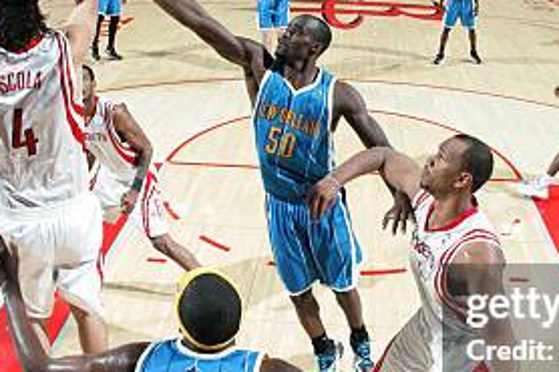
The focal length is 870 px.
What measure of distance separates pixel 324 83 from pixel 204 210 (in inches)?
126

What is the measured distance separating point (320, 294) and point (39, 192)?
2.75 meters

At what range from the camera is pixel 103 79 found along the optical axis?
11.1 meters

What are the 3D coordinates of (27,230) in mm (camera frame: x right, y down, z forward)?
(-1076, 189, 3800)

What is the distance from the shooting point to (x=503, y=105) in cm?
1031

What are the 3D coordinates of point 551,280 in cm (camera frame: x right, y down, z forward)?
(201, 70, 630)

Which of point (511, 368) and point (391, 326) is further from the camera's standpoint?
point (391, 326)

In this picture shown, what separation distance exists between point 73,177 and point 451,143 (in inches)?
64.9

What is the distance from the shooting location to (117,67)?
11.6 metres

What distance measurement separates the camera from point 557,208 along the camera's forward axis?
7.52 meters

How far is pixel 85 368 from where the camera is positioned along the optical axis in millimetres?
2617

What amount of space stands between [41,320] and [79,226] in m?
0.68

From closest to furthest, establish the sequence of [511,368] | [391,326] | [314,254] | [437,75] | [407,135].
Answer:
[511,368], [314,254], [391,326], [407,135], [437,75]

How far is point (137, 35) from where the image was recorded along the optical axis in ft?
44.2

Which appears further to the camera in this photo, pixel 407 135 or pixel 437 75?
pixel 437 75

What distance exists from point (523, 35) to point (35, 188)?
1181 centimetres

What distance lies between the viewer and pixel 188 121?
374 inches

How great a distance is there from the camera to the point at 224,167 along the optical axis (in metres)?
8.23

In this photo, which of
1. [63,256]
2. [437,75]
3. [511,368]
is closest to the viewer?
[511,368]

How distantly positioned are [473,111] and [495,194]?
7.91ft

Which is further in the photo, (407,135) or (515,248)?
(407,135)

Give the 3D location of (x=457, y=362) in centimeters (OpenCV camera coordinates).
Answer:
(72, 71, 346)

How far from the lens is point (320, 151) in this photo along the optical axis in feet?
14.6
